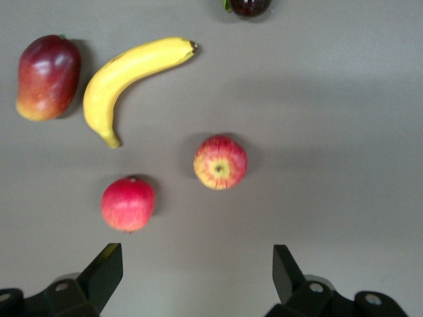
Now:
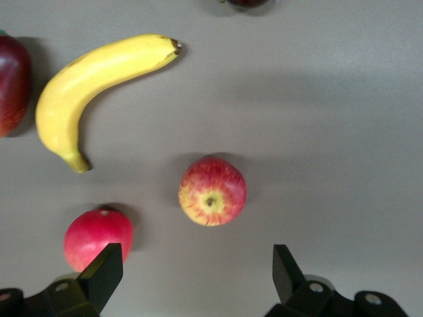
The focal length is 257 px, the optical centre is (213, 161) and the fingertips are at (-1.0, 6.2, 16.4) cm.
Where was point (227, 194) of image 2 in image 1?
[232, 162]
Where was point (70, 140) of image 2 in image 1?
[108, 120]
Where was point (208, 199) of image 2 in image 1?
[217, 167]
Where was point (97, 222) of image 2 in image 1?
[128, 187]
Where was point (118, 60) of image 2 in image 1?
[149, 57]
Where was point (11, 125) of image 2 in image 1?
[63, 108]
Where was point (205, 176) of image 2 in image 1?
[215, 147]
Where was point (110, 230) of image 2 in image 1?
[138, 193]
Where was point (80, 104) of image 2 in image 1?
[117, 92]
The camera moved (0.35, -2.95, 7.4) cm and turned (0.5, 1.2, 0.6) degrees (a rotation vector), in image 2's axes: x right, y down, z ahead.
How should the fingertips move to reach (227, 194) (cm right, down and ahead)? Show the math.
In image 1: (232, 162)
Lens distortion: small
Without the rotation = (232, 162) rotated by (-0.5, -1.2, -0.6) degrees = (227, 164)
Parallax in y = 164 - 194 = -30 px
Pixels from centre = 164 - 161 = 3 px
Depth = (focal length * move down - pixels from centre * move ahead) / parallax = (257 * (-2.95) - 3 * 7.4) / (-30) = (-758.15 - 22.2) / (-30) = -780.35 / (-30) = 26.0 cm
Right of the camera = (x - centre x) * depth / focal length = (227 - 213) * 26.0 / 257 = 1.4 cm
Down from the camera = (y - centre y) * depth / focal length = (194 - 161) * 26.0 / 257 = 3.3 cm
Offset = (right, down, depth) - fingertips = (1.4, 3.3, 26.0) - (-1.0, 6.2, 16.4) = (2.4, -2.9, 9.6) cm
Is that point where the fingertips would close? no
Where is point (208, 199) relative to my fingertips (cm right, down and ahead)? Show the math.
In image 1: (217, 167)
Lens distortion: small
Without the rotation = (217, 167) rotated by (-0.5, -1.2, -0.6) degrees = (212, 169)
Parallax in y = 169 - 199 = -30 px
Pixels from centre = 169 - 161 = 8 px
Depth = (focal length * move down - pixels from centre * move ahead) / parallax = (257 * (-2.95) - 8 * 7.4) / (-30) = (-758.15 - 59.2) / (-30) = -817.35 / (-30) = 27.2 cm
Right of the camera = (x - centre x) * depth / focal length = (208 - 213) * 27.2 / 257 = -0.5 cm
Down from the camera = (y - centre y) * depth / focal length = (199 - 161) * 27.2 / 257 = 4.0 cm
Offset = (right, down, depth) - fingertips = (-0.5, 4.0, 27.2) - (-1.0, 6.2, 16.4) = (0.5, -2.2, 10.8) cm
Is that point where the fingertips would close? no
